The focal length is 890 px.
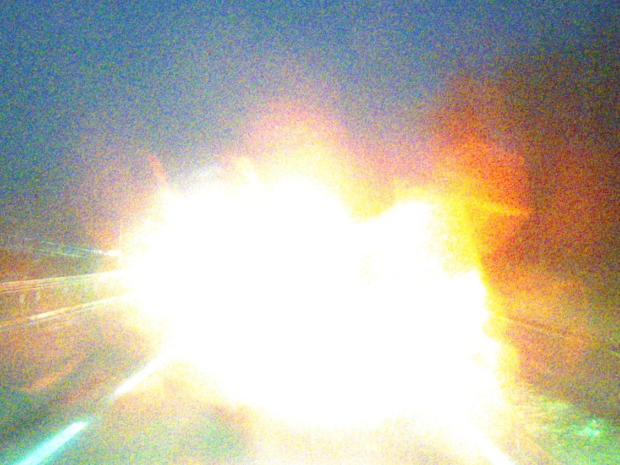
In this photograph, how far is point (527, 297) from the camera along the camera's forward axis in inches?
1119

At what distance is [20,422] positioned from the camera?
806cm

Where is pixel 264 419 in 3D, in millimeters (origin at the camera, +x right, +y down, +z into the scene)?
(-386, 1526, 7569)

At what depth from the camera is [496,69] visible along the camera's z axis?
31097mm

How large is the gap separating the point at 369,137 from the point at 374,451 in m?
2.41

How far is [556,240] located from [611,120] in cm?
677

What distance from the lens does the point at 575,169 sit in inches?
1221

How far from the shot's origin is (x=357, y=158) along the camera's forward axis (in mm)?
7242

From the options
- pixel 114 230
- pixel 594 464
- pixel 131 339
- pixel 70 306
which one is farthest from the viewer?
pixel 114 230

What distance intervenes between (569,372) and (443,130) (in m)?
33.0

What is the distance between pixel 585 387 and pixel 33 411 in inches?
236

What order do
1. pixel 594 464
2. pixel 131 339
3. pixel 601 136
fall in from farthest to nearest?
pixel 601 136 > pixel 131 339 > pixel 594 464

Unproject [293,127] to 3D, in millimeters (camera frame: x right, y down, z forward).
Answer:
(-132, -810, 7204)

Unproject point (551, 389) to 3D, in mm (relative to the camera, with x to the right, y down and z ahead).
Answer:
(2557, 1579, 9329)

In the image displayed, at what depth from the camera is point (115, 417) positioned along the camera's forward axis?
829cm

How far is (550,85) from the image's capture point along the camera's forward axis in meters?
30.0

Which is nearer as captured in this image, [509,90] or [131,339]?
[131,339]

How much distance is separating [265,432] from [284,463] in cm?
37

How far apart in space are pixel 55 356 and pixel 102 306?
11799mm

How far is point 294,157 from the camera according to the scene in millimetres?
7183

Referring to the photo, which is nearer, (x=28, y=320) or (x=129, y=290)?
(x=28, y=320)

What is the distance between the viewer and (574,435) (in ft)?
23.8

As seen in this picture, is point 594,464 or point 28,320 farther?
point 28,320
